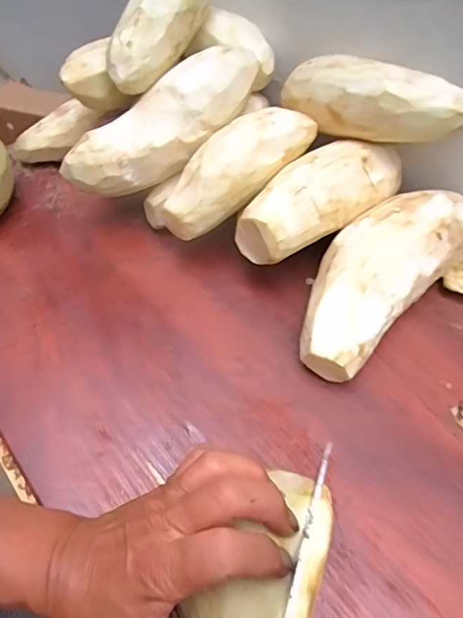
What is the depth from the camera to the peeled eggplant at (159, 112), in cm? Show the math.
Edge pixels: (80, 188), (255, 56)
True span parallel to the image plane: about 19.4 cm
Span in pixels = sqrt((255 - 80)^2 + (188 - 56)^2) = 219 px
Focal length: about 460 px
Distance = focal length * true span / span in pixels = 460 * 19.4 / 219 = 40.7 cm
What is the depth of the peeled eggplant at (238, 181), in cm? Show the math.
Edge pixels: (167, 229), (299, 112)
True span parallel to the image plane: about 14.8 cm
Span in pixels = sqrt((299 - 167)^2 + (229 - 112)^2) = 176 px
Distance = focal length * true span / span in pixels = 460 * 14.8 / 176 = 38.7 cm
